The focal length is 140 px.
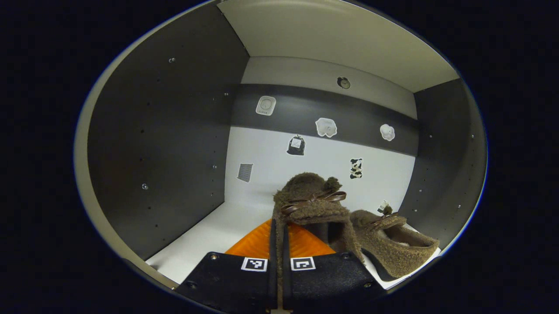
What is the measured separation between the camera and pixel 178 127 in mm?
138

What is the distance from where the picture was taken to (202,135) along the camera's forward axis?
0.199 metres

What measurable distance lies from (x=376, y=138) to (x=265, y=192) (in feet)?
0.967

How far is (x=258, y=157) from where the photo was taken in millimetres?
293

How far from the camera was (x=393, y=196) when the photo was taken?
27.9 cm

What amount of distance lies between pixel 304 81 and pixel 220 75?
180mm

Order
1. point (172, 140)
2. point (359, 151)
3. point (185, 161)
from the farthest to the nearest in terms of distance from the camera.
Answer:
1. point (359, 151)
2. point (185, 161)
3. point (172, 140)

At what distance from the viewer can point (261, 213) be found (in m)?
0.303

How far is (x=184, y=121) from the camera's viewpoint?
147 mm

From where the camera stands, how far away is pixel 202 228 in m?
0.193

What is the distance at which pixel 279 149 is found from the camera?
11.28 inches

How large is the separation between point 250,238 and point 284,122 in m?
0.244

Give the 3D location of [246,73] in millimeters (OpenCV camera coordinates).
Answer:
(-78, -235, 270)

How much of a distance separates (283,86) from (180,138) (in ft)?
0.782

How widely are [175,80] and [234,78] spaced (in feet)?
0.551

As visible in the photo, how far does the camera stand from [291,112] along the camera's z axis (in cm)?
27.5

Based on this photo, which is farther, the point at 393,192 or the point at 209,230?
the point at 393,192

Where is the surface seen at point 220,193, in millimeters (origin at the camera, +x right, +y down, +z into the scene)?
(-134, 90, 296)

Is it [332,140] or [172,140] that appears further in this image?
[332,140]

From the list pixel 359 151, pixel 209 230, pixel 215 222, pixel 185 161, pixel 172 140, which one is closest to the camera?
pixel 172 140

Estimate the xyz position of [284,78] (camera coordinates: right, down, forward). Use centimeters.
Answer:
(1.3, -20.6, 26.5)

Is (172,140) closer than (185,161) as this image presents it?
Yes

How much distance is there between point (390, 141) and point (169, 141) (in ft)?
1.405
